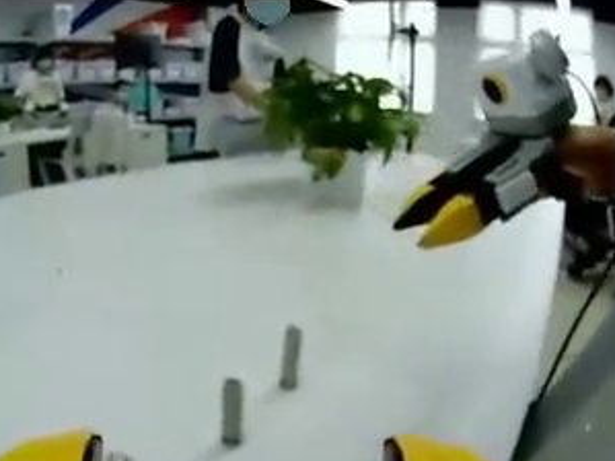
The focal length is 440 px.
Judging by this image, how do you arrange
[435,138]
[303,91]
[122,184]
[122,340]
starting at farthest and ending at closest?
1. [435,138]
2. [122,184]
3. [303,91]
4. [122,340]

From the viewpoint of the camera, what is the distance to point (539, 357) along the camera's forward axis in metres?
0.420

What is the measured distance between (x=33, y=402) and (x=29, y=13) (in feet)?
18.556

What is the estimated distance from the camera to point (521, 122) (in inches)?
12.02

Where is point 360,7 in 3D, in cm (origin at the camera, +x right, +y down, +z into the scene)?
(73.7, -279.0, 494.5)

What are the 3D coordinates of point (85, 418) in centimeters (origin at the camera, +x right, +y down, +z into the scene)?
(-17.3, 15.1, 29.0)

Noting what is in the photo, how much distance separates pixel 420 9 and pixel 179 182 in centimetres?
448.3

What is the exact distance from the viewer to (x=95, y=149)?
110.73 inches

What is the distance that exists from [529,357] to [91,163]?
303.4 cm

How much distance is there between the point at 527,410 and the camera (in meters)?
0.339

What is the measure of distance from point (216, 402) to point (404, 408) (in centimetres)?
15.8

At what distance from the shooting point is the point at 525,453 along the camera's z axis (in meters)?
0.303

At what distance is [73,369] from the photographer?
349 millimetres

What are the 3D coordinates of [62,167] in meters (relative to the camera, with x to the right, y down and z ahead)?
(-1.771, -0.470, 2.793)

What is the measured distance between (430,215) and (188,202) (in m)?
0.748

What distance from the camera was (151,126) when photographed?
342.3 centimetres

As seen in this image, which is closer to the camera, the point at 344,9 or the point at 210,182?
the point at 210,182

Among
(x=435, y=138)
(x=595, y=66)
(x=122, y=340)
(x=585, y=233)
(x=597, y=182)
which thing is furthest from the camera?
(x=435, y=138)

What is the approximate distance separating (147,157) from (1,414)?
11.137 feet

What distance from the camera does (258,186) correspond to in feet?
3.963

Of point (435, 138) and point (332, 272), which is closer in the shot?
point (332, 272)

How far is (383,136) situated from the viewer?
943mm
